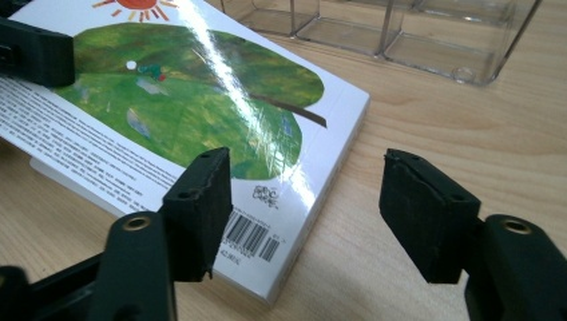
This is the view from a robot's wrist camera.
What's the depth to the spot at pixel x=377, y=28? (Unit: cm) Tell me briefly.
The spot at pixel x=377, y=28 is at a depth of 26.9cm.

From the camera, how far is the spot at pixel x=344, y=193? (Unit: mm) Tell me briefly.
The spot at pixel x=344, y=193 lies at roughly 157mm from the camera.

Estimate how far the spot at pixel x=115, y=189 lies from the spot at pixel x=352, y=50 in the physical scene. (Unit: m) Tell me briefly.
Straight-line distance, the spot at pixel x=352, y=50 to the spot at pixel x=115, y=189: 0.209m.

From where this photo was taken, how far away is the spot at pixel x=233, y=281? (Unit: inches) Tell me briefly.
Measured from the camera, the spot at pixel x=233, y=281 is 4.7in away.

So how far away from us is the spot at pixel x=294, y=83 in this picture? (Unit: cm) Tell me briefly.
From the viewpoint of this photo, the spot at pixel x=294, y=83 is 16.9cm away.

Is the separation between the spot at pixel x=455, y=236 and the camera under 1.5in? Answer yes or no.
No

